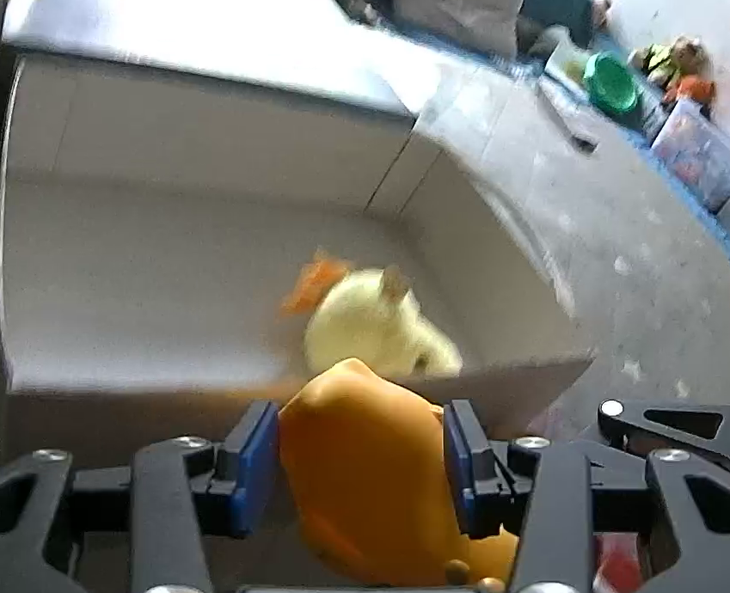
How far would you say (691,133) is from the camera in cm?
217.2

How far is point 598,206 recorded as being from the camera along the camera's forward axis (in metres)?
0.680

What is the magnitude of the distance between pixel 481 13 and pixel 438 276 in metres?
2.073

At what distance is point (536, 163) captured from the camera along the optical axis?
67.5 centimetres

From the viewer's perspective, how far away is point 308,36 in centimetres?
43.4

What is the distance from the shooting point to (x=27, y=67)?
0.264 meters

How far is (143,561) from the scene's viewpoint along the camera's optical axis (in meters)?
0.068

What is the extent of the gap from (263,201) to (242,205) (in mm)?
18

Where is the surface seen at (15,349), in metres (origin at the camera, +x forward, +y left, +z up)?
(0.240, 0.146, -0.024)

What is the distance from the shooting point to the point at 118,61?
0.983 ft

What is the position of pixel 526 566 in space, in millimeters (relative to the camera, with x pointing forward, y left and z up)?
(68, -19, -31)

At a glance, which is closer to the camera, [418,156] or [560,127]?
[418,156]

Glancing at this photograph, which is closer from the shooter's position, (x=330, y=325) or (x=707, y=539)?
(x=707, y=539)

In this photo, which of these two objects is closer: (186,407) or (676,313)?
(186,407)

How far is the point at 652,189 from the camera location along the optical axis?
2.788 feet

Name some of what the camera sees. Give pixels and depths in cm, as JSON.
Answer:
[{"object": "orange soft toy", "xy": [363, 481], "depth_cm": 15.1}, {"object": "open white box", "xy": [212, 137], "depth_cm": 34.6}, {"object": "green bowl", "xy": [612, 82], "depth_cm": 239.3}, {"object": "yellow plush toy", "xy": [376, 327], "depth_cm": 28.3}]

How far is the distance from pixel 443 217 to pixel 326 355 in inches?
6.49

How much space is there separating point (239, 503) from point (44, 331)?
0.195 meters
